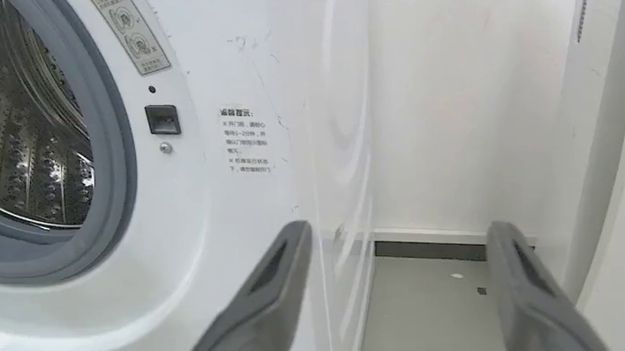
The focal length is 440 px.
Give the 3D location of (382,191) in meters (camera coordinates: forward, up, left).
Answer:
(0.908, -0.033, -0.144)

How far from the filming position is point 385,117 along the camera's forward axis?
833 mm

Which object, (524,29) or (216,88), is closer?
(216,88)

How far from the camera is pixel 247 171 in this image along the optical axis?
332mm

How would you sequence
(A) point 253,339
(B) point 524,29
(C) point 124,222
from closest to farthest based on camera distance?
(A) point 253,339 < (C) point 124,222 < (B) point 524,29

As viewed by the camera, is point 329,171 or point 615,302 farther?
point 615,302

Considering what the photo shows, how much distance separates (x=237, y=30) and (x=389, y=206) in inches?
26.75

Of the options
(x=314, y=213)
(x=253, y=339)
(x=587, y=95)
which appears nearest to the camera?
(x=253, y=339)

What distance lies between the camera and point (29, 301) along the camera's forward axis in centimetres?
48.5

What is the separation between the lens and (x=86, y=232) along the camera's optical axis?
415 mm

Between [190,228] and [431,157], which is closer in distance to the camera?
[190,228]

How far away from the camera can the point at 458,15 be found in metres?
0.72

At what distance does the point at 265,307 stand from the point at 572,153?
0.56 m

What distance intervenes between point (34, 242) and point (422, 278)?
2.179 ft

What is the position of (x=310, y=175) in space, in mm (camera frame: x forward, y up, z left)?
(355, 0, 1)

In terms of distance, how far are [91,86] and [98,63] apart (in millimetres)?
18

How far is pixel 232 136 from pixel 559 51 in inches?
24.52

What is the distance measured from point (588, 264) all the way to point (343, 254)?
0.32 metres

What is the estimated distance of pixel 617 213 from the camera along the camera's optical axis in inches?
16.99

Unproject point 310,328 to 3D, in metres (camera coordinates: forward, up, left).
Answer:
(0.392, -0.136, 0.002)

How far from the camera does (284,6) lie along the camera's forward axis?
290 millimetres

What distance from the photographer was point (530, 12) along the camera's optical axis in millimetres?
689

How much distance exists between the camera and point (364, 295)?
0.77m
